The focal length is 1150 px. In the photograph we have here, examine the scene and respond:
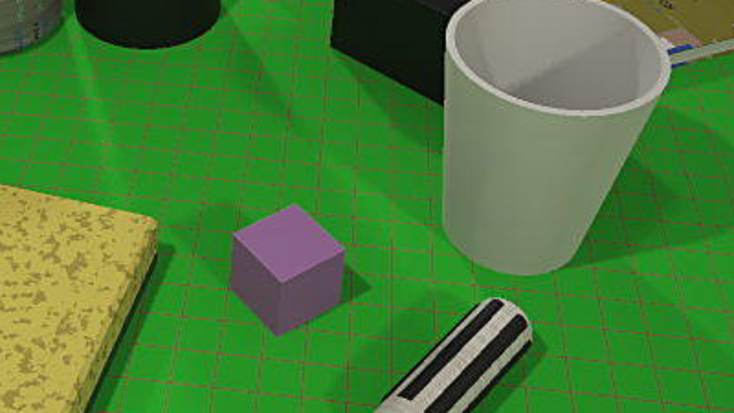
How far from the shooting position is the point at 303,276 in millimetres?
421

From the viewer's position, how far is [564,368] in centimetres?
44.0

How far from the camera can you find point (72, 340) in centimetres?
39.0

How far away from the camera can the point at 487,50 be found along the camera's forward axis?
0.465m

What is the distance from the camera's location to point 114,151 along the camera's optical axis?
500mm

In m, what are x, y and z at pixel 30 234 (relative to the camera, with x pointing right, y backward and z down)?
(-0.127, -0.424, 0.011)

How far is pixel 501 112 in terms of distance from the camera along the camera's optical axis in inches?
16.16

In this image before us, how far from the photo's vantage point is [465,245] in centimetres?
47.2

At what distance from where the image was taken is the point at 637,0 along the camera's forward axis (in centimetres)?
61.0

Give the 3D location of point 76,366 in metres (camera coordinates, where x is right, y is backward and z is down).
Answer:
(-0.098, -0.382, 0.054)

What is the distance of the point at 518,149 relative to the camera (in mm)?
419
